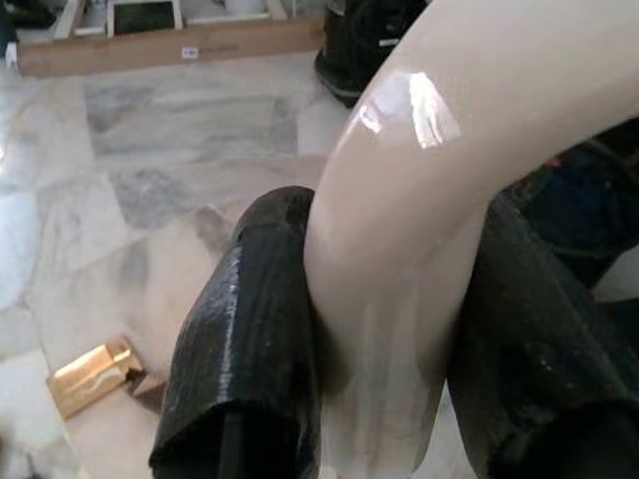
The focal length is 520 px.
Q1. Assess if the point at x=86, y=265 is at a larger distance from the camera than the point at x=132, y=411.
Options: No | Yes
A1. Yes

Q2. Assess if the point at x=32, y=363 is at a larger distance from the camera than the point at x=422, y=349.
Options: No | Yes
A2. Yes

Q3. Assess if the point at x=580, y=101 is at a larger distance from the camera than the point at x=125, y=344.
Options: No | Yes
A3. No

